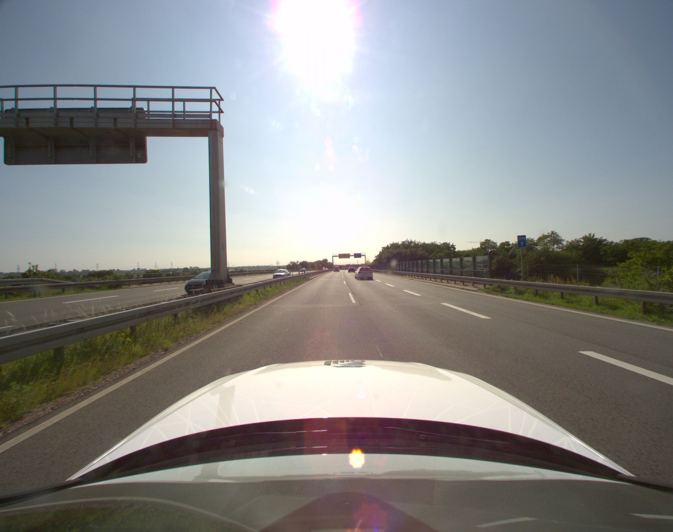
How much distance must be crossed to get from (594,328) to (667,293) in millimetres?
2720

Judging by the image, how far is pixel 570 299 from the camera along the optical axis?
1006 cm

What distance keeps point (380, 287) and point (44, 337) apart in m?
16.4

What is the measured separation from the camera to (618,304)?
335 inches

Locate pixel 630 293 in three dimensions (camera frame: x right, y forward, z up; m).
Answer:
(8.80, 7.65, -0.86)

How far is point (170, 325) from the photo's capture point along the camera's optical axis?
557cm

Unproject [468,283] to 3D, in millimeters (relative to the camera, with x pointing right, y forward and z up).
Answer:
(9662, 19099, -1401)

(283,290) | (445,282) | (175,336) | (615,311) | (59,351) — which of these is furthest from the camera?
(445,282)

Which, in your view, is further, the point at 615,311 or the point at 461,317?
the point at 615,311

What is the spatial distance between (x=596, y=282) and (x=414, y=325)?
32.3 ft

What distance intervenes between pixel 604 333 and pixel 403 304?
5602 mm

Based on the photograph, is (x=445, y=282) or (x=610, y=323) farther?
(x=445, y=282)

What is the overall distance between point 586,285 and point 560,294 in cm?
167

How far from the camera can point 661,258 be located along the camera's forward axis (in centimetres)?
968

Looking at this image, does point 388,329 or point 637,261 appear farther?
point 637,261

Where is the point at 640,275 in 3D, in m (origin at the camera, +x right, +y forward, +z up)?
(11.46, 9.65, -0.41)

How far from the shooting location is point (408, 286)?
744 inches

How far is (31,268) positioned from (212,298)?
2599 centimetres

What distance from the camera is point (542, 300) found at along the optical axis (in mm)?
10581

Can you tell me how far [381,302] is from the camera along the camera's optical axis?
10.6 meters

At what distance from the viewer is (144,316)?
4.98 m

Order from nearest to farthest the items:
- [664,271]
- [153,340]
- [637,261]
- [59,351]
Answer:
[59,351], [153,340], [664,271], [637,261]

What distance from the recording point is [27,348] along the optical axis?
10.1ft
